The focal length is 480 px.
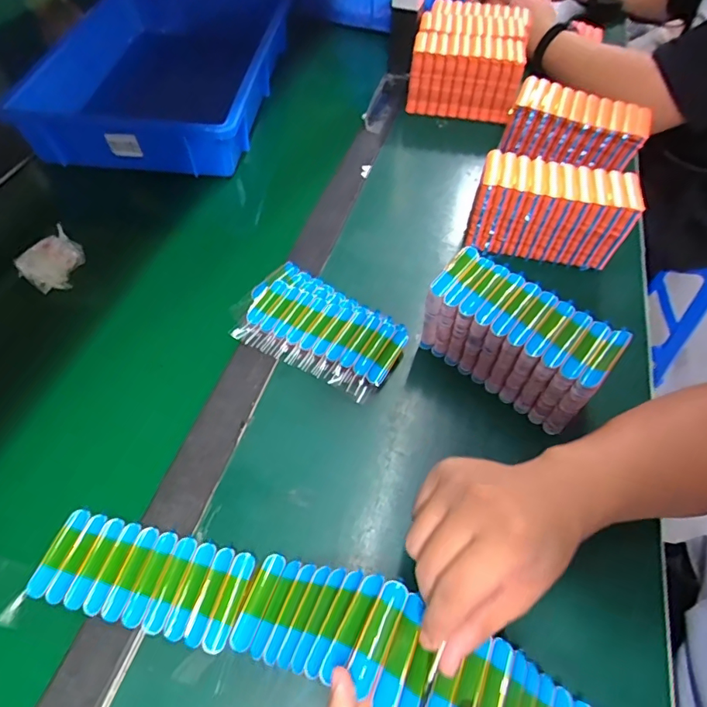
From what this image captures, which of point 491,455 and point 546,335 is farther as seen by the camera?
point 491,455

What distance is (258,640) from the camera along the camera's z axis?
0.31 metres

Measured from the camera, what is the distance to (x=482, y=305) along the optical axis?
40.4 centimetres

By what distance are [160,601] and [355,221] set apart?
0.42m

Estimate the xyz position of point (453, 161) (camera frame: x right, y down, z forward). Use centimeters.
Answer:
(14.0, -27.0, 67.5)

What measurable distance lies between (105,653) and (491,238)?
1.679 feet

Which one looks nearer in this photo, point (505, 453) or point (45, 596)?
point (45, 596)

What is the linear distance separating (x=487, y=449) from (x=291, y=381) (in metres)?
0.19

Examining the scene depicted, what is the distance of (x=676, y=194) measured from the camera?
0.84 m

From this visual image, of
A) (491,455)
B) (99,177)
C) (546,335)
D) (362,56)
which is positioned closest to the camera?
(546,335)

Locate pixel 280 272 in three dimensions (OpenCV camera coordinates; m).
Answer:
(-0.078, -0.087, 0.513)

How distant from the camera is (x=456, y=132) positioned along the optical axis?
717 millimetres

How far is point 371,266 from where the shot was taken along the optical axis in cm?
53.2

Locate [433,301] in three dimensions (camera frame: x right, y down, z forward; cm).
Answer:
(7.0, -4.5, 42.1)

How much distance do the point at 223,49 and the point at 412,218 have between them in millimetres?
618

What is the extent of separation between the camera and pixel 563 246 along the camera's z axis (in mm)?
532

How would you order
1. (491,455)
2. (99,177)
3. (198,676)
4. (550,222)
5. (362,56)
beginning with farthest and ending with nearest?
(362,56), (99,177), (550,222), (491,455), (198,676)

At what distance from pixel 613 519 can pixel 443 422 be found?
153 mm

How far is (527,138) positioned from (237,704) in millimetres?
671

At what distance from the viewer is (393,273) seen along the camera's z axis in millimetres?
534

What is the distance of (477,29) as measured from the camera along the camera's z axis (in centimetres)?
72.3

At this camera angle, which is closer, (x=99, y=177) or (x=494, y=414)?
(x=494, y=414)

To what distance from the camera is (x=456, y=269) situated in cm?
42.3
